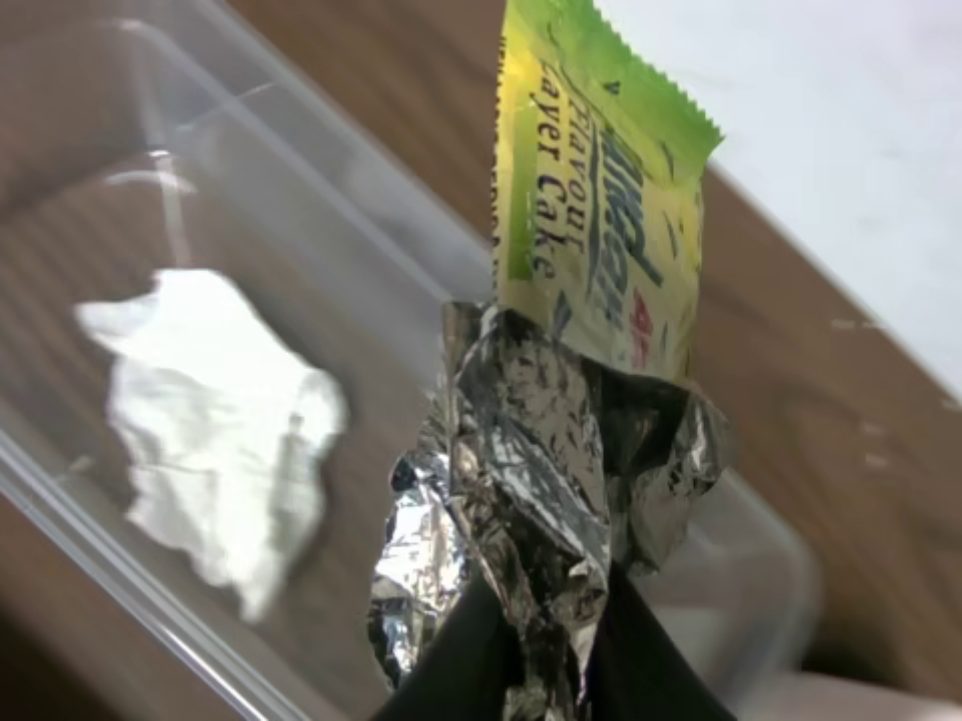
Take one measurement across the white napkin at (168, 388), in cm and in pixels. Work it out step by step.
Real size: about 12.5 cm
Edge pixels: (80, 304), (312, 527)
Apparent size = sqrt((312 - 80)^2 + (527 - 304)^2) = 322 px
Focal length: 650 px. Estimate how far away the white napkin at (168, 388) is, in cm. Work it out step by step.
Depth = focal length * real size / apparent size = 650 * 12.5 / 322 = 25.2 cm
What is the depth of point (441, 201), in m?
0.336
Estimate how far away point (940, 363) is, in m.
0.413
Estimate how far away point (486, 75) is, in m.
0.384
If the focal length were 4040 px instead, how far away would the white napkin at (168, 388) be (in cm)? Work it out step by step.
Depth = focal length * real size / apparent size = 4040 * 12.5 / 322 = 156.8 cm
